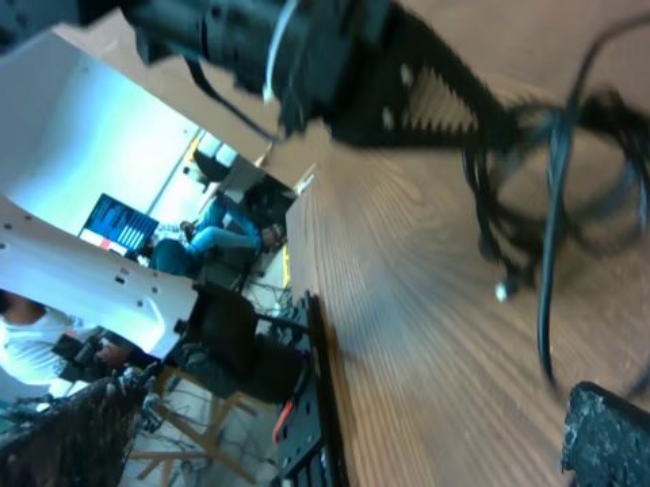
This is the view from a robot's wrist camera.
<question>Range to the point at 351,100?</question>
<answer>19.8 centimetres, roughly.</answer>
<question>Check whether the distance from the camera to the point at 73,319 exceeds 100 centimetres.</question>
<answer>yes</answer>
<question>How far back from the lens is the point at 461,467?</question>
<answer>Somewhere near 28.7 centimetres.</answer>
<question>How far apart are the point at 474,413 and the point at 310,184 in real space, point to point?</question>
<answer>Approximately 71.9 centimetres.</answer>
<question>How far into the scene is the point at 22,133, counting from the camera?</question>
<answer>Around 367.4 centimetres.</answer>
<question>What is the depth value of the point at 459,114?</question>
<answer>Around 20.2 centimetres.</answer>
